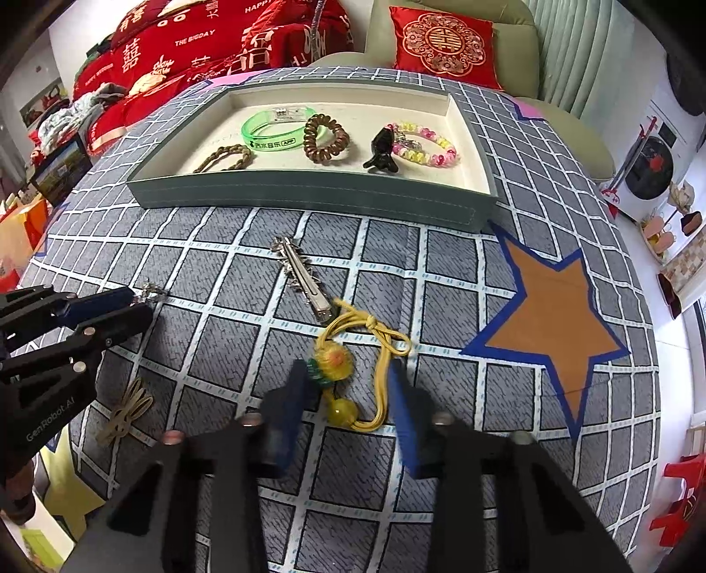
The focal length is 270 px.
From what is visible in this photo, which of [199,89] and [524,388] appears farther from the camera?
[199,89]

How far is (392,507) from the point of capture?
0.10 metres

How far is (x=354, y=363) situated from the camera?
13.1 centimetres

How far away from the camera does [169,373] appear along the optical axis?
0.13 meters

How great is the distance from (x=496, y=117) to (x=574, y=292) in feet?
1.00

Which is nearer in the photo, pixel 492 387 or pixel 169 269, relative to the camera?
pixel 492 387

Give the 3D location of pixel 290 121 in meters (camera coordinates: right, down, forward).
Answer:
(-0.059, -0.191, 0.239)

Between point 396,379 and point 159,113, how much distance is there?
578 mm

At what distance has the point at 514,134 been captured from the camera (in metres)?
0.27

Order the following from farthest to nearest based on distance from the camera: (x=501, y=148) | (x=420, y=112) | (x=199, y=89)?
(x=199, y=89) > (x=420, y=112) > (x=501, y=148)

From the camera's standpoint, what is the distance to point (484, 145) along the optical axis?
0.23 m

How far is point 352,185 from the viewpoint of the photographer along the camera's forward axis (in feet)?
0.50

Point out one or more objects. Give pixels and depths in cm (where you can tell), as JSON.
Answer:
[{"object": "silver hair clip", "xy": [302, 276], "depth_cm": 14.5}, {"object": "olive elastic band", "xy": [125, 412]}, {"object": "pink-yellow bead bracelet", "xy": [425, 143]}, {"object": "orange star", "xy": [551, 326], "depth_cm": 13.7}, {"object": "yellow bead hair tie", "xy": [353, 362]}]

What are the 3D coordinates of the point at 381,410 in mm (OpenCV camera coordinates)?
(16, 50, 117)

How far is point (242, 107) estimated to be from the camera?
277 mm

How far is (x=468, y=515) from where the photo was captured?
4.1 cm

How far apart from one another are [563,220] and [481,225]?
0.12 metres

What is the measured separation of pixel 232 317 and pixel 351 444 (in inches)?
3.61
